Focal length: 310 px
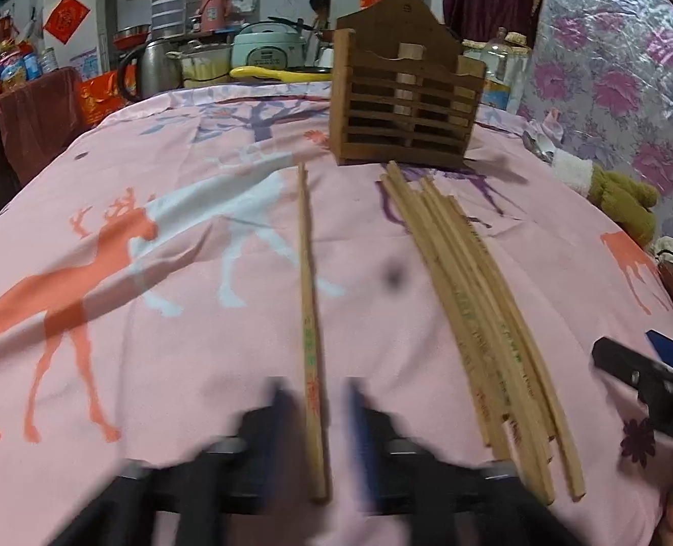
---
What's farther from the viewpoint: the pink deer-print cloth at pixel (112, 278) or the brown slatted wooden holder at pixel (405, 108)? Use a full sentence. Of the pink deer-print cloth at pixel (112, 278) and the brown slatted wooden holder at pixel (405, 108), the one farther from the camera is the brown slatted wooden holder.
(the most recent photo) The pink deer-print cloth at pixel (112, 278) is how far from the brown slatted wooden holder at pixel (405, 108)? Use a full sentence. The distance from the brown slatted wooden holder at pixel (405, 108) to the pink deer-print cloth at pixel (112, 278) is 280 mm.
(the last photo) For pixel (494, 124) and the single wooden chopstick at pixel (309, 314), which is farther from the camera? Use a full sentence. Looking at pixel (494, 124) and the single wooden chopstick at pixel (309, 314), the one further back is pixel (494, 124).
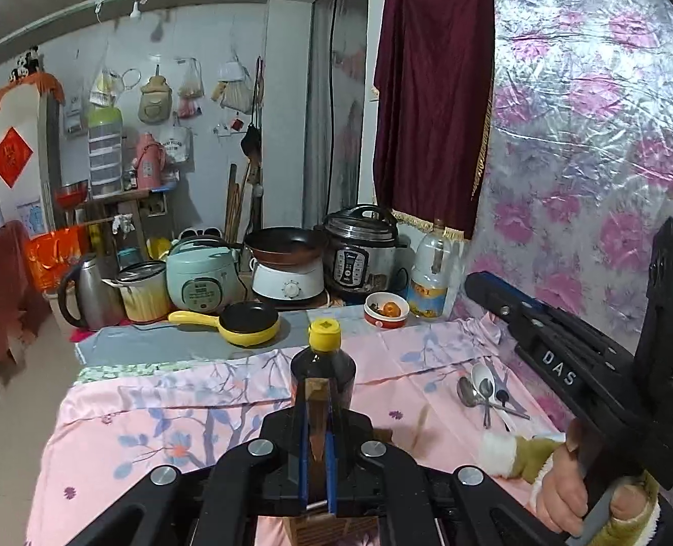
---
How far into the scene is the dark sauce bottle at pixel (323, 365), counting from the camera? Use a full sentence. The distance from the camera to the dark sauce bottle at pixel (323, 365) comes out to 323 mm.
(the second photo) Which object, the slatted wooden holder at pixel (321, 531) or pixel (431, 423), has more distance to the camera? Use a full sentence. Ranking the slatted wooden holder at pixel (321, 531) and pixel (431, 423) by depth, the farther comes out as pixel (431, 423).
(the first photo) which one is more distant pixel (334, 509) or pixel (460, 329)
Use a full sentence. Comparing pixel (334, 509) with pixel (460, 329), the object at greater depth is pixel (460, 329).
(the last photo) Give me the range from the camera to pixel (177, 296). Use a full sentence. The estimated depth of pixel (177, 296) from the camera is 794 mm.
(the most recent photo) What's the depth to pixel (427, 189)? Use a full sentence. From the lens, pixel (427, 189) is about 916 mm away.
